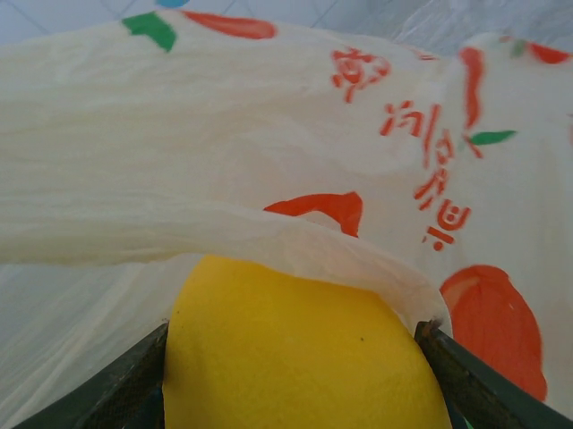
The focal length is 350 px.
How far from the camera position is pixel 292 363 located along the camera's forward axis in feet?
0.22

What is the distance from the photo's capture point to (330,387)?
0.06 meters

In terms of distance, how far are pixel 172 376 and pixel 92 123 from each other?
0.28 metres

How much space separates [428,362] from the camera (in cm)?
8.2

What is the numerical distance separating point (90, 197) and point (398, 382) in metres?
0.27

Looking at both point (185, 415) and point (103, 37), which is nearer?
point (185, 415)

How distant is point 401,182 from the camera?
0.26 meters

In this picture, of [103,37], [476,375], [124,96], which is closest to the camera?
[476,375]

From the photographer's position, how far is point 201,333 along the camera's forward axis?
76 mm

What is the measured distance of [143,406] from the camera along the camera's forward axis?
3.08 inches

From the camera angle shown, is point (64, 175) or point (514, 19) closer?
point (64, 175)

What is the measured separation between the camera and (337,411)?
0.203ft

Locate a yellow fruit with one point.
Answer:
(300,349)

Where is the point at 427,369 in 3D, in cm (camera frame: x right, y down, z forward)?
(3.0, 3.4, 7.6)

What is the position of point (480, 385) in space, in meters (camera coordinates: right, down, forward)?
(0.034, 0.030, 0.061)

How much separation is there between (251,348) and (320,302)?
0.060 feet

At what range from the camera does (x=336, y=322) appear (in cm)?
7.4

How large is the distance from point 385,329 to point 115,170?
0.841ft
